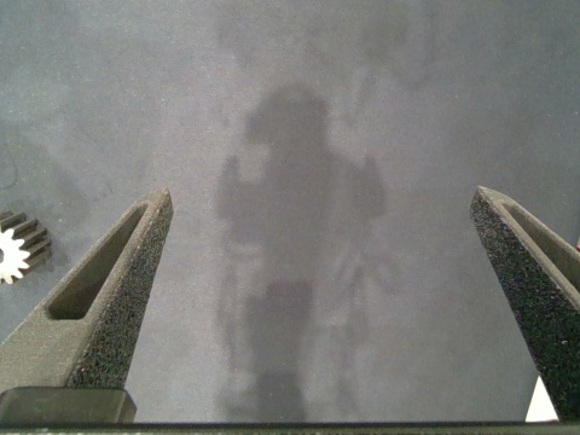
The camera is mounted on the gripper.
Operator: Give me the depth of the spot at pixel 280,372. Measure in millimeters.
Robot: Approximately 358 millimeters.
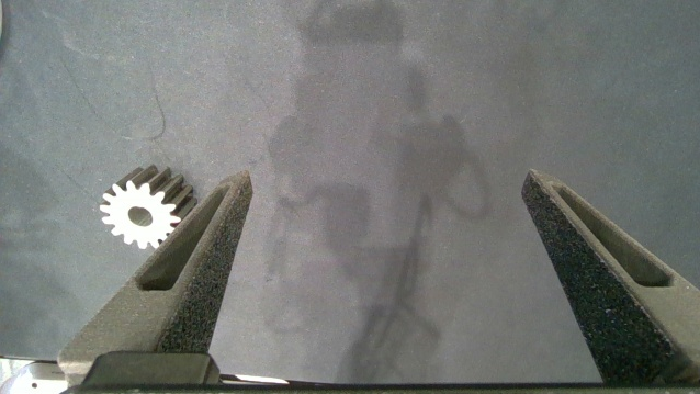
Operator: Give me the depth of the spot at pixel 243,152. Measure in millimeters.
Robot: Approximately 248 millimeters.
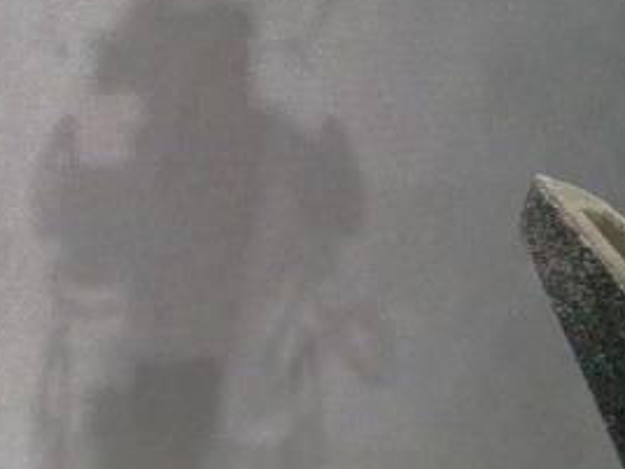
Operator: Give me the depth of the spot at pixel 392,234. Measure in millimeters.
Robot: Approximately 332 millimeters.
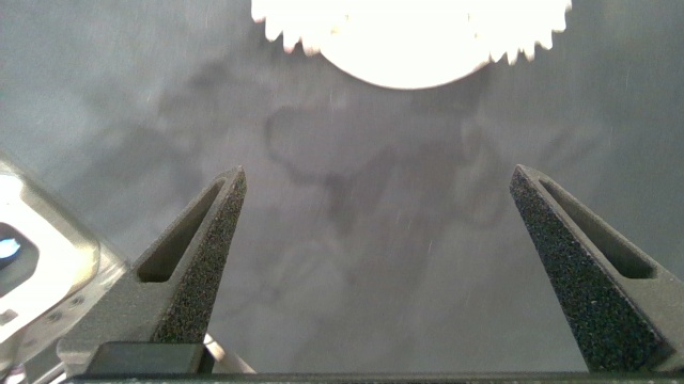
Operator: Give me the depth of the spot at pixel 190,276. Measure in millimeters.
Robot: Approximately 80 millimeters.
